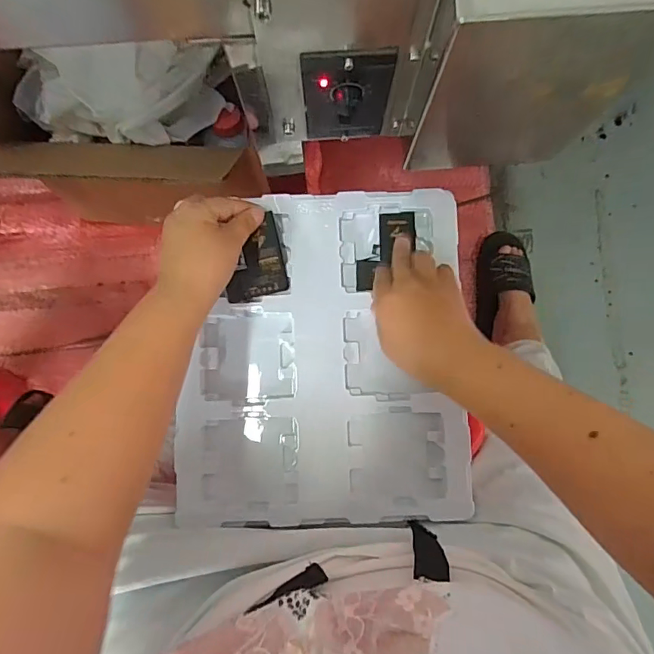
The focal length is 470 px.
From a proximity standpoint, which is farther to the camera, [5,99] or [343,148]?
[343,148]

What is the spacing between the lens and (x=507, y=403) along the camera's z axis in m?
0.32

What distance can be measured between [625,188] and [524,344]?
0.51 meters

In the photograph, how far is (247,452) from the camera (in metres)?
0.45

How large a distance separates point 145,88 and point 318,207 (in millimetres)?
356

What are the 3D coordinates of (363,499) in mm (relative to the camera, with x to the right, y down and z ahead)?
(35, 163, 444)

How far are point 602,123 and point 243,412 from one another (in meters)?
0.99

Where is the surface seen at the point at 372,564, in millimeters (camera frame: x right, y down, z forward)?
(33, 170, 336)

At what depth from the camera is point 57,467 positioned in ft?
0.78

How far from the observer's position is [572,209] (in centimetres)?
99.1

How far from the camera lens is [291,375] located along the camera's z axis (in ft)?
1.50

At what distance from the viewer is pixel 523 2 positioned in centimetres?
21.8

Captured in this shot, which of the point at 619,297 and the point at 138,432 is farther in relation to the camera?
the point at 619,297

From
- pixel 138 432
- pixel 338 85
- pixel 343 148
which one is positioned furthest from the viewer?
pixel 343 148

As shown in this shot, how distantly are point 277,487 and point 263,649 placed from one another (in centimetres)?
23.0

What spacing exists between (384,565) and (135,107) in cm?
63.7

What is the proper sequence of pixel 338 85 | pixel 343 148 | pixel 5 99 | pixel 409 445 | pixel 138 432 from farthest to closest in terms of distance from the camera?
pixel 343 148 > pixel 5 99 > pixel 409 445 > pixel 338 85 > pixel 138 432

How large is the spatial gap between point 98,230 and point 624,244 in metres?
1.08

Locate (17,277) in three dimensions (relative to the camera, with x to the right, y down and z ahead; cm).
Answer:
(-63.4, -10.2, 96.2)

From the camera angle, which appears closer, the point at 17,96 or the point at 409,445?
the point at 409,445

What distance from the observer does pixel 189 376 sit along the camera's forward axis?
44.7 centimetres

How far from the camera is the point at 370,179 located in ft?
3.12

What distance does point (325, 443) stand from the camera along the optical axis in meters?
0.45
